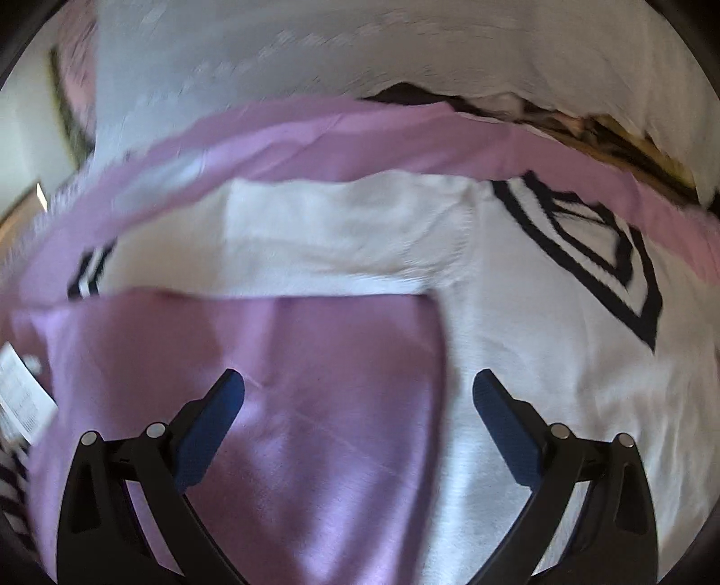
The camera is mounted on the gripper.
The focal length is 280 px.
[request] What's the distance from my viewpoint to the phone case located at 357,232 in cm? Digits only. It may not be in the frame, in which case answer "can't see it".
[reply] can't see it
[request] Quick one: depth of the spot at 206,487 in cm? Digits only.
[reply] 9.3
[request] At which pixel can you see the sweater, and how far away, in cm? It may not be in the frame, in which case answer "can't see it".
[reply] 540,360, 12.8 cm
